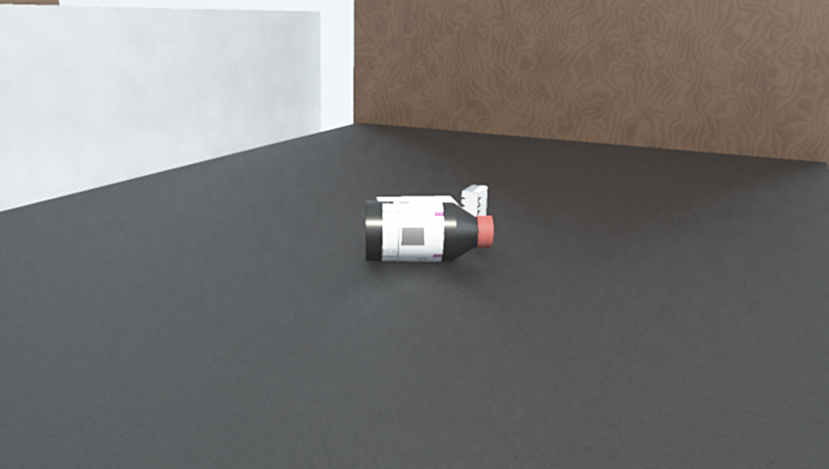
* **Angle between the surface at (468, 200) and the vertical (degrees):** 0°
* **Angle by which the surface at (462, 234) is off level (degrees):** 84°
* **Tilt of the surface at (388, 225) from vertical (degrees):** 26°
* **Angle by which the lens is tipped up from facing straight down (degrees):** 75°
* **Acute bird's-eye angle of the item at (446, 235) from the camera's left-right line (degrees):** 4°
